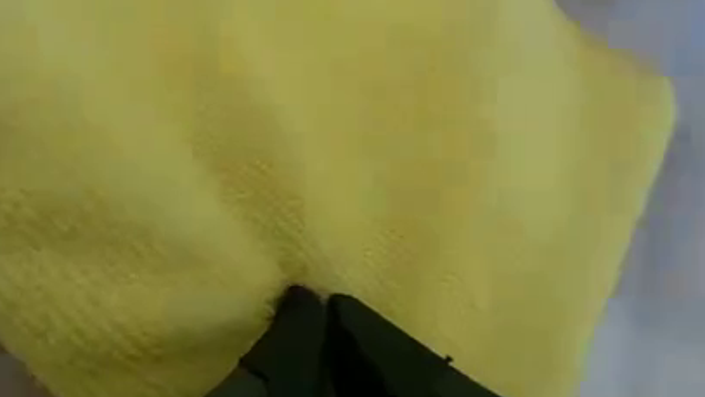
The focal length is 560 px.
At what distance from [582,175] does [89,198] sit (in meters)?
0.120

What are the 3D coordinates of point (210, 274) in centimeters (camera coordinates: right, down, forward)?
(-2.4, 1.3, 9.3)

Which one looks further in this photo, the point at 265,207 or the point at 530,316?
the point at 530,316

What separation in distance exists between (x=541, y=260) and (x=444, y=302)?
0.032 metres

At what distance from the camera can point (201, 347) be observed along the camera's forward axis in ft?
0.292

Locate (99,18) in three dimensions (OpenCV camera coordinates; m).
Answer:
(-0.044, -0.031, 0.094)

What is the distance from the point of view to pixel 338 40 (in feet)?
0.407

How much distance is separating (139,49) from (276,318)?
0.053 meters

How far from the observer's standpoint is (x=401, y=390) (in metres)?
0.068

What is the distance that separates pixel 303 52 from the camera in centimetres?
11.8

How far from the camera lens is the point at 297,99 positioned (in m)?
0.114

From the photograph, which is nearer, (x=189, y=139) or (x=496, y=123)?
(x=189, y=139)

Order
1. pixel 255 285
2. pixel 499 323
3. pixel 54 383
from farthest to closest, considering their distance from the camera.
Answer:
pixel 499 323
pixel 255 285
pixel 54 383

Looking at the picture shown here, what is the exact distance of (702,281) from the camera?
7.10 inches

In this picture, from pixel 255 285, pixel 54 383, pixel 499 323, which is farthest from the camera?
pixel 499 323

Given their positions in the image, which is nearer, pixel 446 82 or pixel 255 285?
pixel 255 285

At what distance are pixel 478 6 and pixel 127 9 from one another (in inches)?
3.25

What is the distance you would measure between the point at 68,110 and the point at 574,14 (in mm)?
155

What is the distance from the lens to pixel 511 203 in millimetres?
135

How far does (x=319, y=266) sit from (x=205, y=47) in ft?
0.152

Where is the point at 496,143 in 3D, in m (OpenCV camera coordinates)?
(0.032, -0.013, 0.135)

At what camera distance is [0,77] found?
0.080 meters

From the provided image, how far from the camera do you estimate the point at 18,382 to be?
0.257 ft
